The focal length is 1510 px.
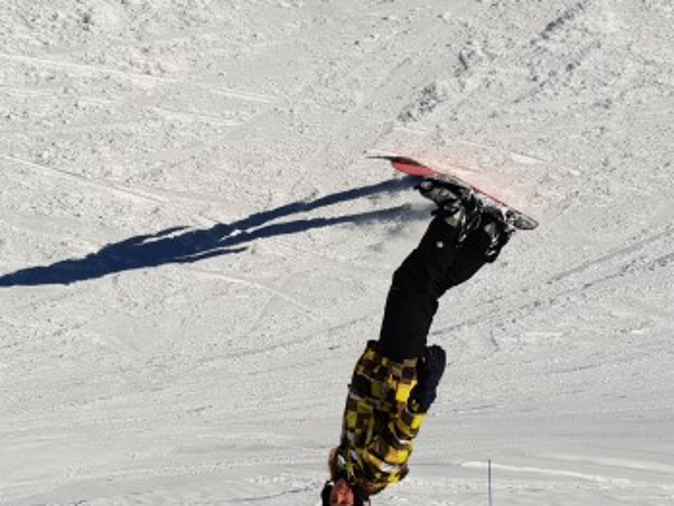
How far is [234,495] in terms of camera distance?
21011 mm

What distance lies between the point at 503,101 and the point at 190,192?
5.32 metres

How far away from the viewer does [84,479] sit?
21.7 meters

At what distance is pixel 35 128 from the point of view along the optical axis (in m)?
25.4

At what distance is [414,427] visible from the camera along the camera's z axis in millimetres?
9089

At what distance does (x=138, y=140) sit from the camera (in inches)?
993

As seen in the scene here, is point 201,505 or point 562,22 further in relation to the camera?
point 562,22

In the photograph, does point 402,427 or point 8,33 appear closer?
point 402,427

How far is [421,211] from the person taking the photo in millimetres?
24771

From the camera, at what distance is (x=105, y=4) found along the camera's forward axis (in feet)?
84.8

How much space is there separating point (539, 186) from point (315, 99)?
13.1 feet

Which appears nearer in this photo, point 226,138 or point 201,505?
point 201,505

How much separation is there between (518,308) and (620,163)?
10.1 feet

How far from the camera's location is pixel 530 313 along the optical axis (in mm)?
23607

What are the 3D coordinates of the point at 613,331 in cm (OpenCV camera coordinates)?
(424, 120, 2333)

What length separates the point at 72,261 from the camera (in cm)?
2469

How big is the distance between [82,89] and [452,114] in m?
6.27

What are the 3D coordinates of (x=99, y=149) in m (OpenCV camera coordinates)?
(-3.96, -1.72, 25.22)

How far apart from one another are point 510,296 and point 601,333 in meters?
1.59

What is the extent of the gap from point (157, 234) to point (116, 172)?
1.28 m

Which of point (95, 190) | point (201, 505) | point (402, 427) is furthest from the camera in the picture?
point (95, 190)

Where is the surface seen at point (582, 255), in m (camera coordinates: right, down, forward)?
(3.90, 0.05, 24.22)

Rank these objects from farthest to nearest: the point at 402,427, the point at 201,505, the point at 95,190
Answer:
the point at 95,190 > the point at 201,505 > the point at 402,427
